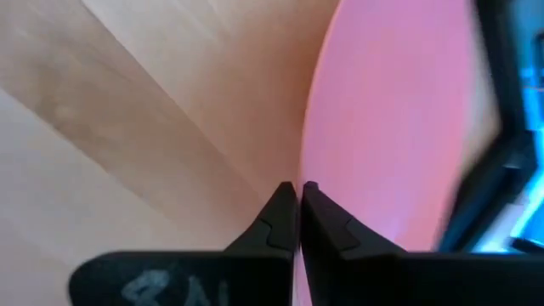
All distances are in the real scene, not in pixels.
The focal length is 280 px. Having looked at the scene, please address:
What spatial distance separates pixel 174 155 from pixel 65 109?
5.2cm

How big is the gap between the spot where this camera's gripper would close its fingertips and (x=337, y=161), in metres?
0.045

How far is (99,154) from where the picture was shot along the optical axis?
133 mm

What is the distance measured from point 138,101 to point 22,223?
0.075 meters

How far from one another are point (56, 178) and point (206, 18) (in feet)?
0.347

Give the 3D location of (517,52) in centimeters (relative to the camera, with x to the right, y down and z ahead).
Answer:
(22.3, -9.3, 25.0)

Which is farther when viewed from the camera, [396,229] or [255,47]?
[396,229]

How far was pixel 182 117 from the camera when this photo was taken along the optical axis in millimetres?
146

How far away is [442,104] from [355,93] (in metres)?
0.070

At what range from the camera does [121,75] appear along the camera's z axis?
0.130 metres

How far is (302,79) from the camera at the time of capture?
0.173m

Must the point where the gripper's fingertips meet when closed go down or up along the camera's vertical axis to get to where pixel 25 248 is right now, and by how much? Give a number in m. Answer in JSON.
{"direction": "down", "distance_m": 0.025}

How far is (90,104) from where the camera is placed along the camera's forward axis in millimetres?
127

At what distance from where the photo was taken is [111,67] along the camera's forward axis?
128 millimetres

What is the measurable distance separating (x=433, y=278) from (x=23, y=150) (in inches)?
6.12

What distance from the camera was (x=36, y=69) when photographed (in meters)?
0.116

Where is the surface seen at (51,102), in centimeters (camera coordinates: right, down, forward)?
(-9.7, -2.3, 12.0)

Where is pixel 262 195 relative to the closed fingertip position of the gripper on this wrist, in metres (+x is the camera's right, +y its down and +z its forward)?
(-0.017, 0.008, 0.067)

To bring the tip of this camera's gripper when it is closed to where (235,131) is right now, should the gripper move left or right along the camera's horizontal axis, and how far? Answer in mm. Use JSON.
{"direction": "left", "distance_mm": 32}

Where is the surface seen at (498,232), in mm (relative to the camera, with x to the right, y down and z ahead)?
(244, 85, 296)

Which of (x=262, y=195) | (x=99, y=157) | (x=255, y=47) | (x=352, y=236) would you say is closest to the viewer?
(x=352, y=236)

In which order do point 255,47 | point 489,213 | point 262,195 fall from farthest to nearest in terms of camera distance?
point 489,213 → point 262,195 → point 255,47

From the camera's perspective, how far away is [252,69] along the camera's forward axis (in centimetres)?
15.7

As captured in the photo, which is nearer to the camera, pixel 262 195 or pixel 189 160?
pixel 189 160

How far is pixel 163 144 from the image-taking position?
0.144 meters

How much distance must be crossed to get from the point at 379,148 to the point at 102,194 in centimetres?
15.1

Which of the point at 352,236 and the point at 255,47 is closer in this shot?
the point at 352,236
